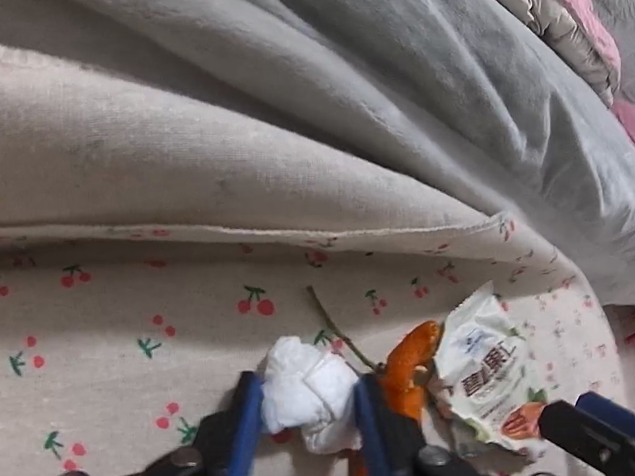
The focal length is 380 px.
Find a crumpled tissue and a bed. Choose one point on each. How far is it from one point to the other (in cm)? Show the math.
Crumpled tissue: at (308, 397), depth ≈ 11.5 cm
Bed: at (15, 336), depth ≈ 10.0 cm
Offset across the image ≈ 10.0 cm
Depth offset = 11.5 - 10.0 = 1.5 cm
Straight-line distance = √(offset across the image² + depth offset²) = √(10.0² + 1.5²) = 10.1 cm
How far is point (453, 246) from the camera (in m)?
0.162
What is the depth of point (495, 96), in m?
0.138
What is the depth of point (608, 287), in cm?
46.8
